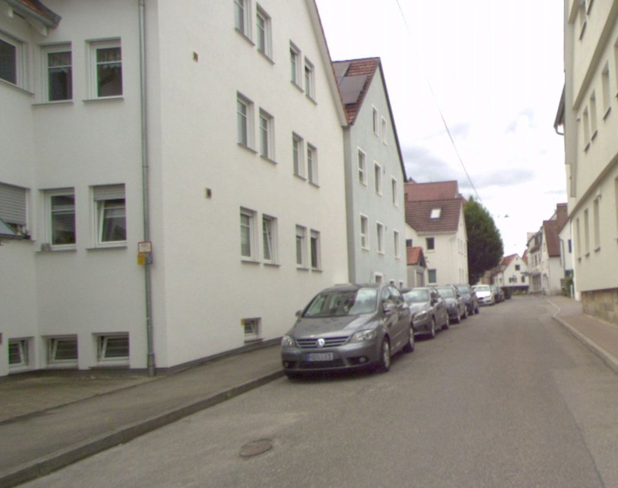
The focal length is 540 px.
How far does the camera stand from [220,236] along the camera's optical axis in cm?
1278

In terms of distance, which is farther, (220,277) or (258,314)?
(258,314)

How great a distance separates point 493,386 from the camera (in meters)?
7.81

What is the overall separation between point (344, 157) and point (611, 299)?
1151cm

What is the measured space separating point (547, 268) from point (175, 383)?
61.6 meters

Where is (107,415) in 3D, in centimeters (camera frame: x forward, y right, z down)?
(833, -253, 234)

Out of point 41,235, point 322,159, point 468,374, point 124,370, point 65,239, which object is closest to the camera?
point 468,374

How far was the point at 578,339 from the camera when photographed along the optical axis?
12028mm

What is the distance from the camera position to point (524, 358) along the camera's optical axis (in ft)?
34.1

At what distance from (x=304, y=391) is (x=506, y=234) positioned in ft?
160

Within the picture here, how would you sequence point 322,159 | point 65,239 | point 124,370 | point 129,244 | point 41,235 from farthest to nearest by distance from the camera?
point 322,159, point 129,244, point 65,239, point 41,235, point 124,370

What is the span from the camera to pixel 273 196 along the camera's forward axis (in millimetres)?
15397

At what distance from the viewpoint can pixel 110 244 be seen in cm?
1384

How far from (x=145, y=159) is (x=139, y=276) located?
83.7 inches

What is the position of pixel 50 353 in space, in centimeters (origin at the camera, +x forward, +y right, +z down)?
(1199, -452, 212)

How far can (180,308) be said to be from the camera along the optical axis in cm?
1136

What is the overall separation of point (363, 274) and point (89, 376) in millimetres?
12381

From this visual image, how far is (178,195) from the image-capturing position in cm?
1166

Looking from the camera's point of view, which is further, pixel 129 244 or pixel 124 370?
pixel 129 244

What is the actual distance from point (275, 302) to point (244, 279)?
60.3 inches

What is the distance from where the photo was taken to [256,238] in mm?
14419

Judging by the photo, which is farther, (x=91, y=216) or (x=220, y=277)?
(x=220, y=277)

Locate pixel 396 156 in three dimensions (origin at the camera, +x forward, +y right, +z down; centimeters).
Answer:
(2852, 469, -458)
